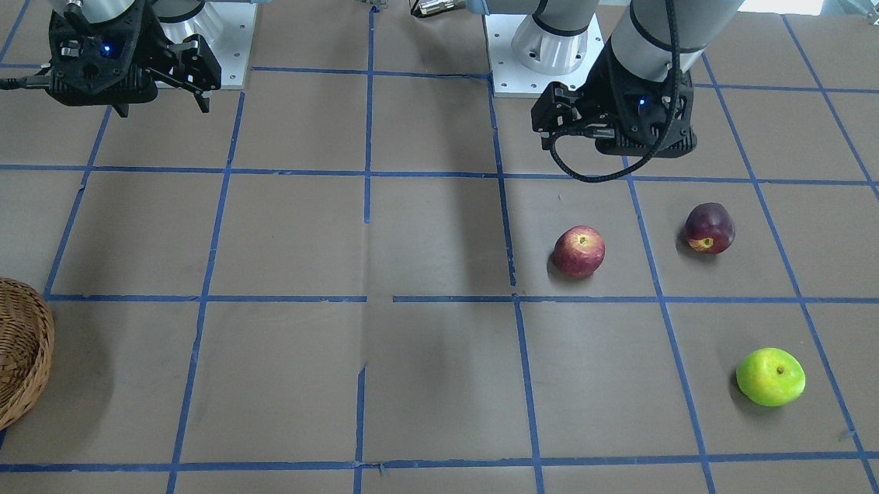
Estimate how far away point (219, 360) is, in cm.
79.7
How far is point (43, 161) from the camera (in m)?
0.945
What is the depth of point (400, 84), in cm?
108.2
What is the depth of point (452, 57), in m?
1.113
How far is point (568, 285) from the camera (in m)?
0.882
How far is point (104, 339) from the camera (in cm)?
80.2
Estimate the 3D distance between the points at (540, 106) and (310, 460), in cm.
54.9
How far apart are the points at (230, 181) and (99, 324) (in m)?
0.302
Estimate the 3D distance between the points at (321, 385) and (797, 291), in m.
0.788
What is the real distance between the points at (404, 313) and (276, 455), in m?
0.267
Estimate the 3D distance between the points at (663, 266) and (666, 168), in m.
0.206
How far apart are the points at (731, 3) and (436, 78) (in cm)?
73.0
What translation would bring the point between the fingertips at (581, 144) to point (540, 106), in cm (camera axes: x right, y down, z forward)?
-6.7, -3.3, -6.9
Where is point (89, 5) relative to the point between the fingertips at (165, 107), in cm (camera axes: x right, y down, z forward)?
2.4, -4.5, -18.9
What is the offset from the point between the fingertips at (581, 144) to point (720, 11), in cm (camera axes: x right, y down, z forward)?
2.2, -6.4, -25.5
